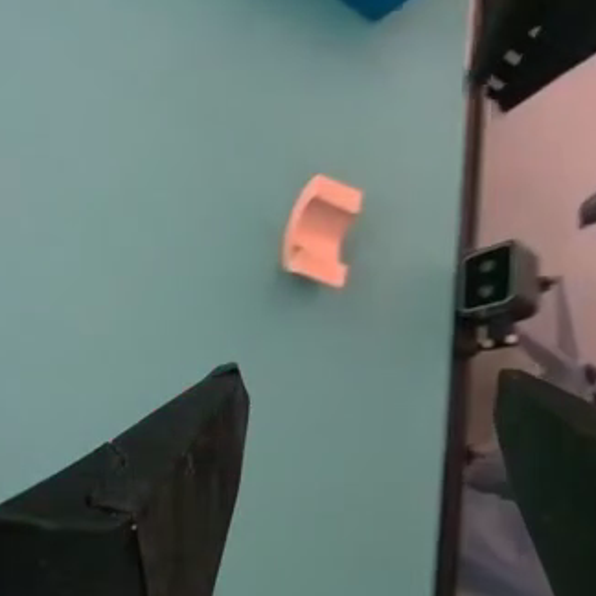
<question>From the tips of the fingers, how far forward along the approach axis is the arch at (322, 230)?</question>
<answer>232mm</answer>
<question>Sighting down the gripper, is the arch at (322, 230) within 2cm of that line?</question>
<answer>No</answer>
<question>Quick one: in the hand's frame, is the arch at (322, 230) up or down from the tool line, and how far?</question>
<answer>Down: 29mm</answer>
